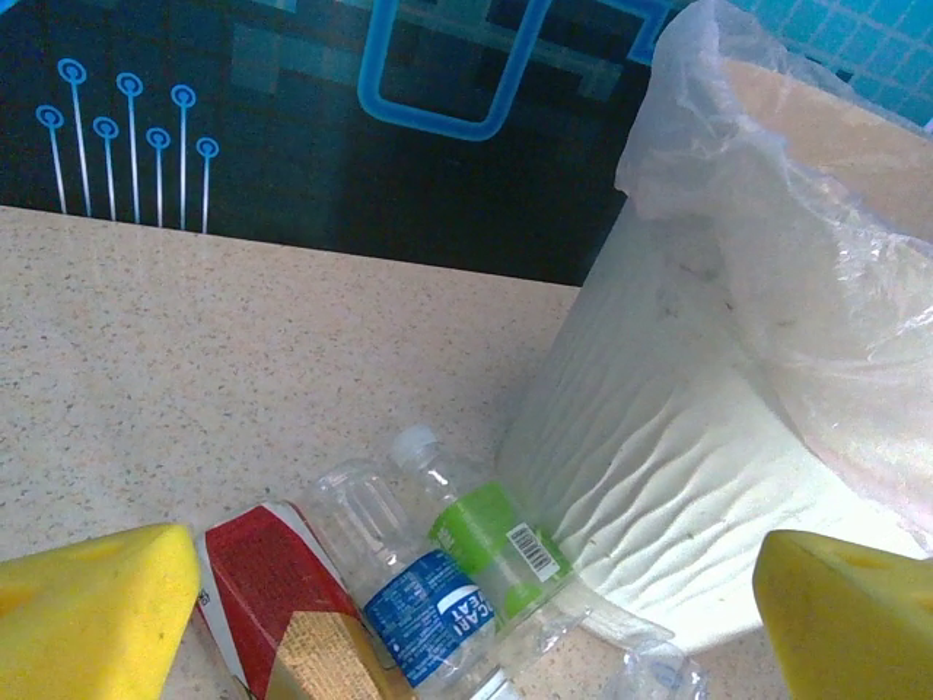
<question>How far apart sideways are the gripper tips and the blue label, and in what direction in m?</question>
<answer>0.023 m left</answer>
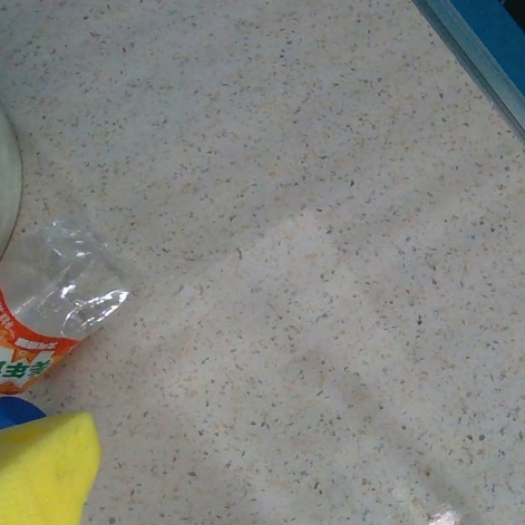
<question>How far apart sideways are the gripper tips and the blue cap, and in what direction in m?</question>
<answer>0.149 m left</answer>
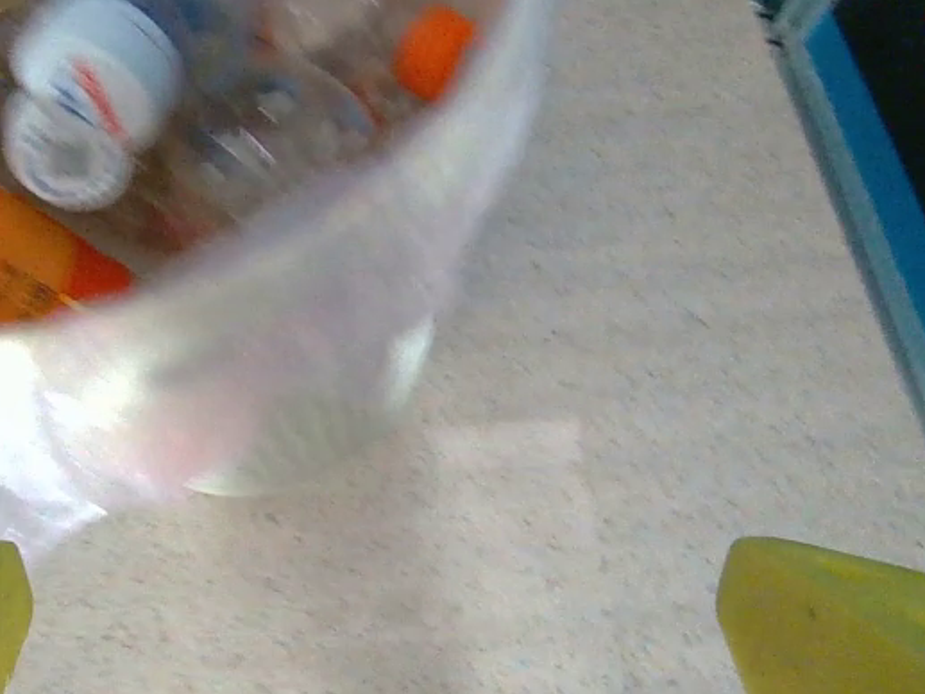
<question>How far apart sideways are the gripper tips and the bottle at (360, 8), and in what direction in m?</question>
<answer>0.002 m left</answer>
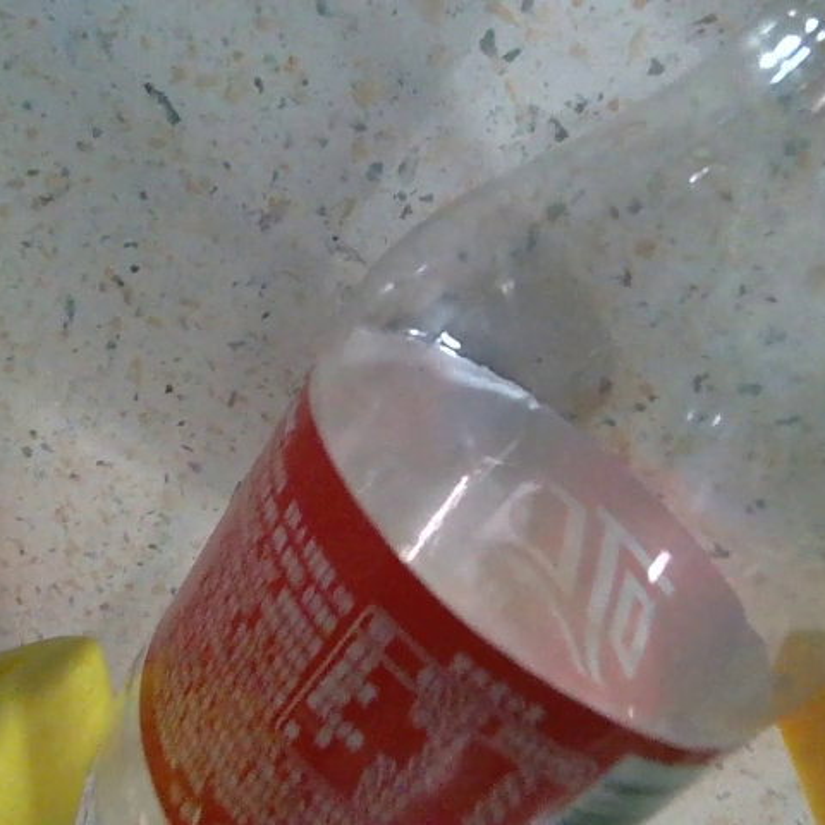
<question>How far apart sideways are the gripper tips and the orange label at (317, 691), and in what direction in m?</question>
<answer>0.011 m left</answer>
